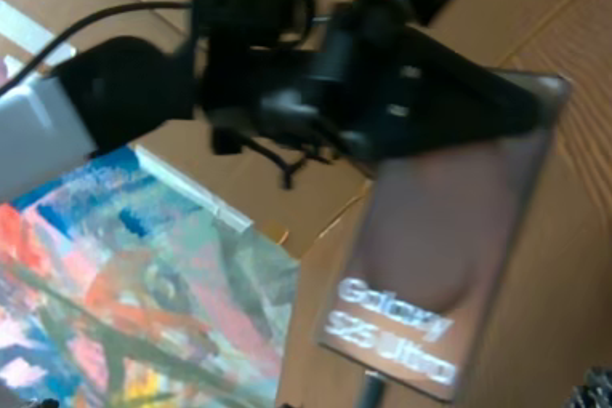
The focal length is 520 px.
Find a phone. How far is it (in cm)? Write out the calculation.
Location: (406, 309)
Opposite edges: (373, 190), (511, 243)
Span in pixels = sqrt((511 - 373)**2 + (243 - 190)**2) = 148 px
True span ~ 7.0 cm
Distance = focal length * true span / span in pixels = 520 * 7.0 / 148 = 24.6 cm
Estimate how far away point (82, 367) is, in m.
1.233
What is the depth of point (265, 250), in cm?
94.2
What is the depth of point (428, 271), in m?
0.241
